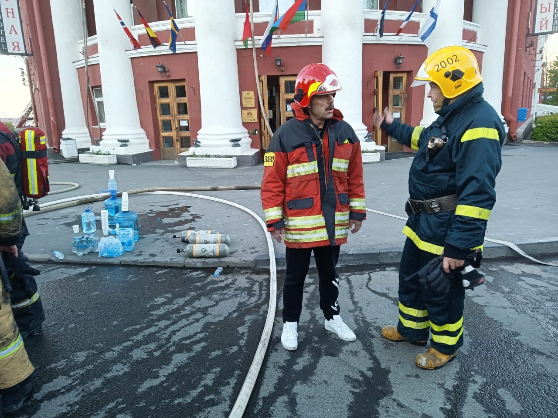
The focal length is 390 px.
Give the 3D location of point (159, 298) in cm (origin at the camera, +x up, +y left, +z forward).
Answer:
(-91, 121, 398)

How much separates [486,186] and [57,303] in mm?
3929

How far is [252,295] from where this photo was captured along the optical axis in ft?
13.1

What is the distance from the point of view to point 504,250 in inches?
193

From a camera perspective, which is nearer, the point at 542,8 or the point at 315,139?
the point at 315,139

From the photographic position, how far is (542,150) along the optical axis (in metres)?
15.1

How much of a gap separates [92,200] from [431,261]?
23.1 feet

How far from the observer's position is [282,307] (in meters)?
3.76

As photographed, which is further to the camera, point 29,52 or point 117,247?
point 29,52

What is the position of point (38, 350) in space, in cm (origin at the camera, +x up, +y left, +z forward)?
(-112, 191, 313)

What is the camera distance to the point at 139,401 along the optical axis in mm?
2512

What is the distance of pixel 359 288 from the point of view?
4.14 m

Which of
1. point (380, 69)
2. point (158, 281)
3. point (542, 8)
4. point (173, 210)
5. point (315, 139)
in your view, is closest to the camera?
point (315, 139)

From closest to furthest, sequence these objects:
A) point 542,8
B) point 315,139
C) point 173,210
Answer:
point 315,139 → point 173,210 → point 542,8

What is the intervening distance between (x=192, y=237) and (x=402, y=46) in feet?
38.1

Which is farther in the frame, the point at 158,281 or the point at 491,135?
the point at 158,281

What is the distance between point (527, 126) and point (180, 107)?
17.6 meters

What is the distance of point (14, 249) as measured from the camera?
2.82 meters

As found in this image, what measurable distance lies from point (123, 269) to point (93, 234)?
1269 mm

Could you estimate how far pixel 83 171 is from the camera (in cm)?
1275

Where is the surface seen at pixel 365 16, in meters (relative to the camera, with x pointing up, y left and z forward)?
(6.47, -2.91, 13.21)

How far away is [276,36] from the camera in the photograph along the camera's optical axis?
41.6ft

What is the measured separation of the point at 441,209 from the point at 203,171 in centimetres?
1002
